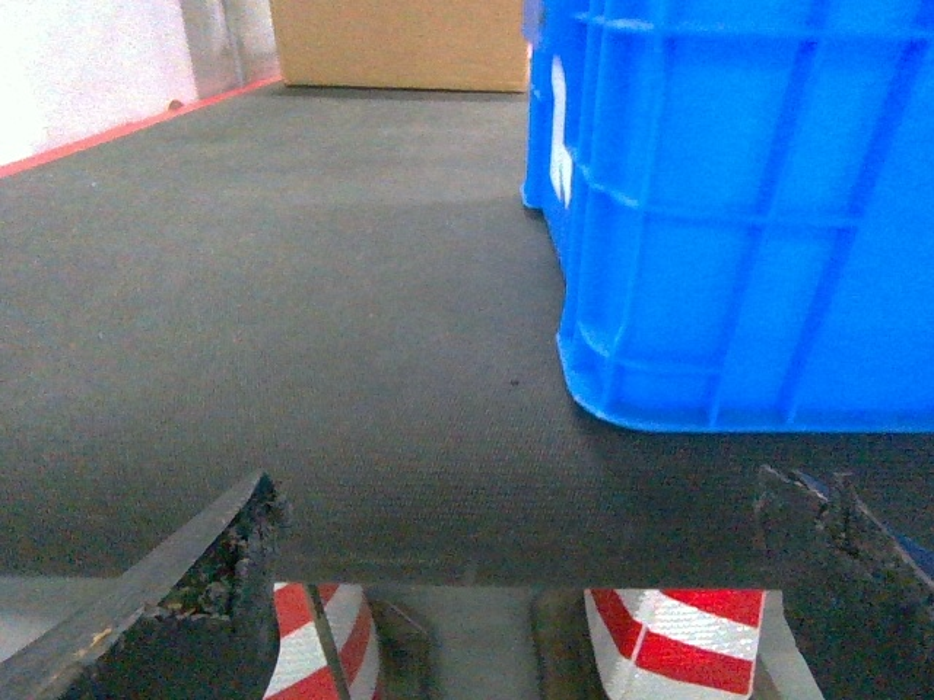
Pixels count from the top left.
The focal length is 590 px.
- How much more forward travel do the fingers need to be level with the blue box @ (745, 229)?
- I'd say 10.9 cm.
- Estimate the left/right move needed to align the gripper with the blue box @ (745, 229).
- 7.7 cm right or so.
